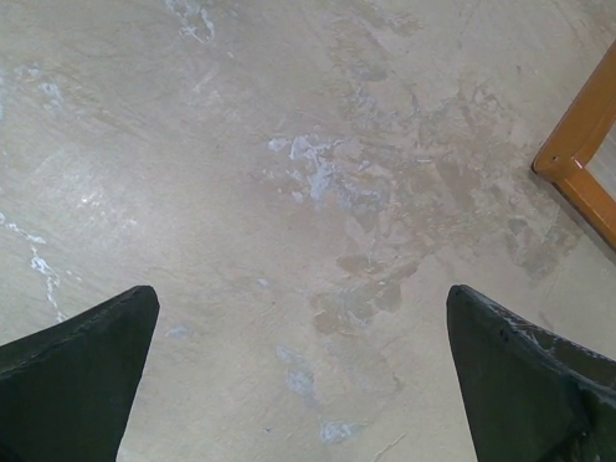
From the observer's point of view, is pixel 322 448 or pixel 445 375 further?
pixel 445 375

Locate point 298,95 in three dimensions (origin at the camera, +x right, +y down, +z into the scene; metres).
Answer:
(-0.005, -0.081, 0.285)

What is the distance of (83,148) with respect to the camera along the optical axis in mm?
252

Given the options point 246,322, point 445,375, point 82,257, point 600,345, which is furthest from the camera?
point 600,345

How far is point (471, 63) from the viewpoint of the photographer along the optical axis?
320 mm

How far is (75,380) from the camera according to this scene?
0.100 meters

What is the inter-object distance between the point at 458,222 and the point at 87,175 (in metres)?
0.222

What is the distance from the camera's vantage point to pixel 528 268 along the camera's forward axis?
32.5 centimetres

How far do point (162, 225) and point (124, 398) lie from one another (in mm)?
146

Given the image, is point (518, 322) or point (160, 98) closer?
point (518, 322)

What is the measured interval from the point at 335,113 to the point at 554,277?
0.191 metres

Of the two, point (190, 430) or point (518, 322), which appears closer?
point (518, 322)

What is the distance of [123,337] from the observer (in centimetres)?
12.4

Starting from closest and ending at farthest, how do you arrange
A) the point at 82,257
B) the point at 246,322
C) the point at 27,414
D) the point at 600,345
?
the point at 27,414 → the point at 82,257 → the point at 246,322 → the point at 600,345

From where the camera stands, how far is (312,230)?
284 mm

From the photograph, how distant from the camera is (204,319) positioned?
26.5 centimetres

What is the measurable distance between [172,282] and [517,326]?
7.72 inches

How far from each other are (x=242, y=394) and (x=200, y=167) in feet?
0.417

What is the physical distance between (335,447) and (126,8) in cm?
27.3

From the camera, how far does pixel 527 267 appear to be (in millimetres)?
325

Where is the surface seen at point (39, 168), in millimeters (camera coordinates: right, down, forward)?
(-135, -32, 246)

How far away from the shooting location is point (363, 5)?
0.300 metres

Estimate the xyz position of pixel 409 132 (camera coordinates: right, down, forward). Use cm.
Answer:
(6.5, -6.3, 30.4)
